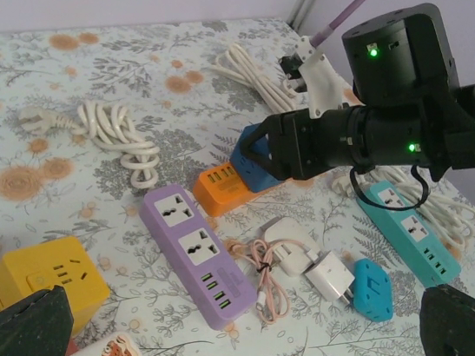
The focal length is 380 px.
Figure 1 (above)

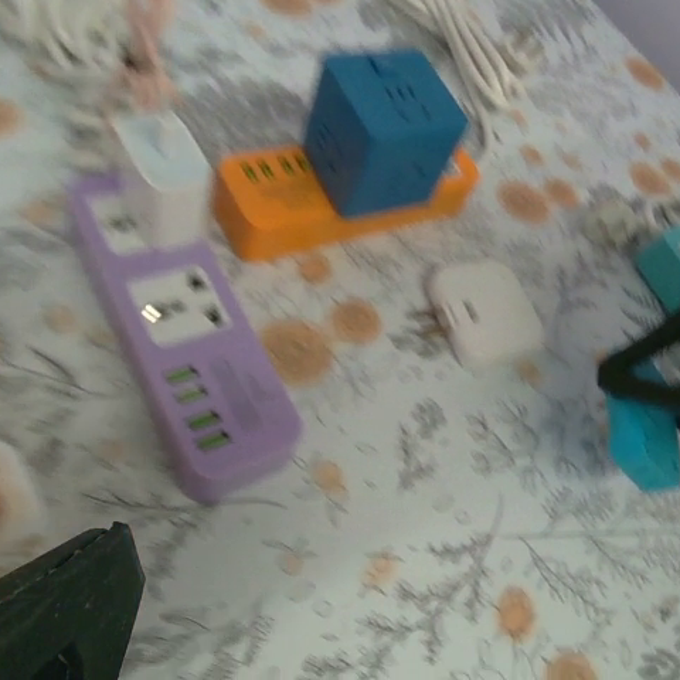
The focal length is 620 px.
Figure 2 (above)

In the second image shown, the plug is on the left.
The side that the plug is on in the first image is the right.
